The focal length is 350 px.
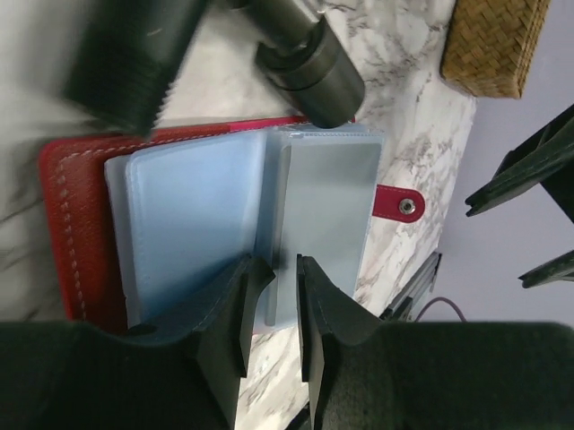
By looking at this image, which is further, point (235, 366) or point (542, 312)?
point (542, 312)

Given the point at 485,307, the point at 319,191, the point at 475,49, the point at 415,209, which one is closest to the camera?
the point at 319,191

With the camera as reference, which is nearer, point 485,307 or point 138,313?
point 138,313

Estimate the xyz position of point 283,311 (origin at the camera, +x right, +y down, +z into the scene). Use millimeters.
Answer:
(-3, 43, 166)

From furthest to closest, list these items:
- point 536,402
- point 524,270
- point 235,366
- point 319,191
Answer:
point 524,270 → point 319,191 → point 235,366 → point 536,402

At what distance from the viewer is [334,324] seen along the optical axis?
7.7 centimetres

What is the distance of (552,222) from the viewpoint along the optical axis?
0.62 m

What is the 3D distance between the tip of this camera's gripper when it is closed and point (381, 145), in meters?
0.07

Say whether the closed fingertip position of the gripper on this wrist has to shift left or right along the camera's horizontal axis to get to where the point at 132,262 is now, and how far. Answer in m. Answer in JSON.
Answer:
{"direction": "left", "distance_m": 0.036}

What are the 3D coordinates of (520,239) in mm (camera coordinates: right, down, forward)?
(429, 38, 648)

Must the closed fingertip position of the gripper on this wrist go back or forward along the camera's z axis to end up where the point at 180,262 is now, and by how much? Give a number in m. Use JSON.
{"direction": "back", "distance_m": 0.039}

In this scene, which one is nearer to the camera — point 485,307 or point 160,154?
point 160,154

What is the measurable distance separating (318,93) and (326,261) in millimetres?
79

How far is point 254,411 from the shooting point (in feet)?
0.69

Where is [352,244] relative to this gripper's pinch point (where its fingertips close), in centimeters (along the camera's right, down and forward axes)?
(3.7, -0.7, 2.2)

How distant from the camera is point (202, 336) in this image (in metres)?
0.07

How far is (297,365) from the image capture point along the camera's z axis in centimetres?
24.6

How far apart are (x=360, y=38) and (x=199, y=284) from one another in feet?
0.49

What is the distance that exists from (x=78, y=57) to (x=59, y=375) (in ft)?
0.18

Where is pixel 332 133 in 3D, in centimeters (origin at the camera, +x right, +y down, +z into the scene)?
(1.7, -3.5, 14.5)

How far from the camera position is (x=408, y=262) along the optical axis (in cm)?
49.0

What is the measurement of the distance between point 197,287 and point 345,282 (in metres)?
0.08

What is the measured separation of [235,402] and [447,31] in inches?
13.66

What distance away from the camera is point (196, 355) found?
7.1cm

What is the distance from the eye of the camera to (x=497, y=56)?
0.30 meters

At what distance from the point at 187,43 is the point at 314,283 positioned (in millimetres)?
73

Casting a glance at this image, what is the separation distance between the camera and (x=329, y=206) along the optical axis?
0.510 feet
